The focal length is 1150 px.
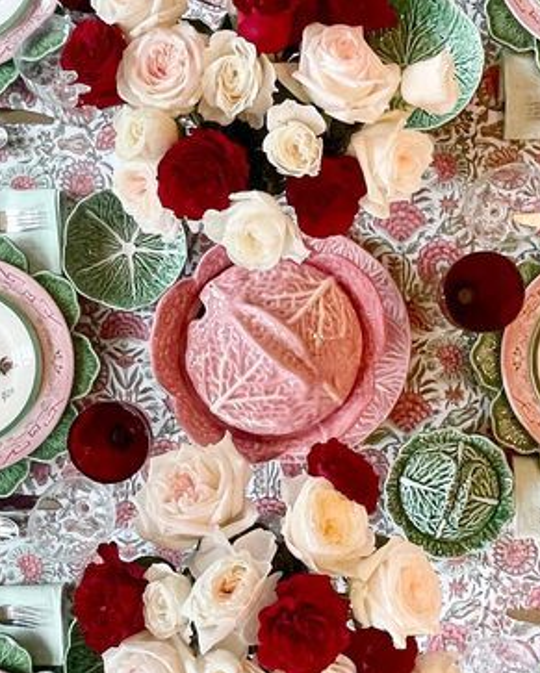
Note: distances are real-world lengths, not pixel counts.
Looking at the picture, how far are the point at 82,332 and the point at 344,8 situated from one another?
2.12 feet

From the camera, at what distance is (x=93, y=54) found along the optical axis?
1075 mm

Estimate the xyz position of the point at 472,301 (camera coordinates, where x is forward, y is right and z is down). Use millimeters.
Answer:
(1436, 252, -44)

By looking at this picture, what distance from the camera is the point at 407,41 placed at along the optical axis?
4.81 feet

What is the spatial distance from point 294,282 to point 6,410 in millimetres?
431

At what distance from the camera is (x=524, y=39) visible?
4.87 ft

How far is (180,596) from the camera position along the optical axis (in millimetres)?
1048

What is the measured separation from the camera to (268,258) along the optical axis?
3.55 feet

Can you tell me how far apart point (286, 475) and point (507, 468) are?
277 millimetres

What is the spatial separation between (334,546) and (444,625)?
0.53m

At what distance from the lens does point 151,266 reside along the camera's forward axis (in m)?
1.49

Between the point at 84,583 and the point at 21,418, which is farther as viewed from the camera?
the point at 21,418

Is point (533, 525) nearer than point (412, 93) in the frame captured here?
No

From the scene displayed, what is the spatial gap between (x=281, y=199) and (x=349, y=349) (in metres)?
0.20

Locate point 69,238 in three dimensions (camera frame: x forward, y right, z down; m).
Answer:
(1.49, -0.26, -0.13)

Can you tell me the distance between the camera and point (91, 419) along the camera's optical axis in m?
1.40

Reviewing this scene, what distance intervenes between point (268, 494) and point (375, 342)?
25 cm

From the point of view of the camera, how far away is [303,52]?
3.51 ft

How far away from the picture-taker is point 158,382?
142 cm

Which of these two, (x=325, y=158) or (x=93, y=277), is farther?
(x=93, y=277)

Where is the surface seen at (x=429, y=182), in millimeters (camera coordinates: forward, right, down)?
(1515, 210, -202)
